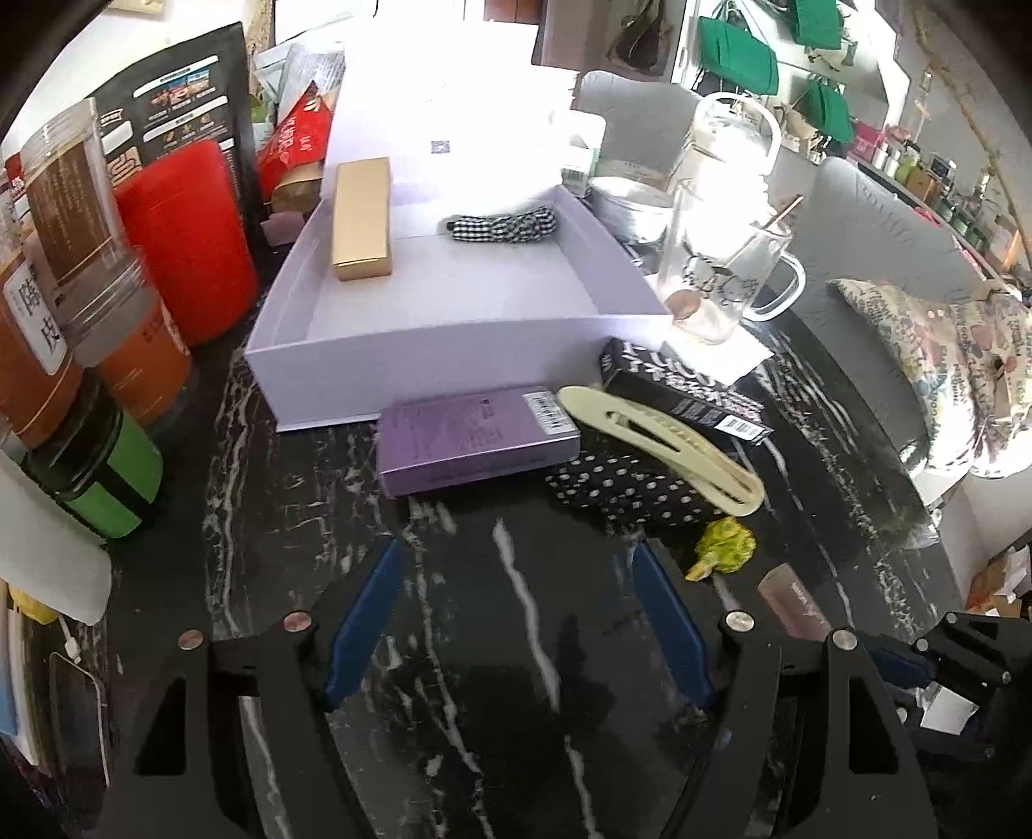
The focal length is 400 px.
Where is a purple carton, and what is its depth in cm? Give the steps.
Location: (449, 441)
Opposite edges: (378, 454), (568, 416)
Span in pixels = √((568 - 378)² + (454 - 416)²) = 194 px
Physical span ≈ 9.0 cm
Distance = focal length × physical span / span in pixels = 400 × 9.0 / 194 = 18.6 cm
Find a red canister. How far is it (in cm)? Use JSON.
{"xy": [213, 257], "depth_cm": 20.2}
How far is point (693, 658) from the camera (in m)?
0.07
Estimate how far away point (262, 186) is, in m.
0.28
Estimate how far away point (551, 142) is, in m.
0.31
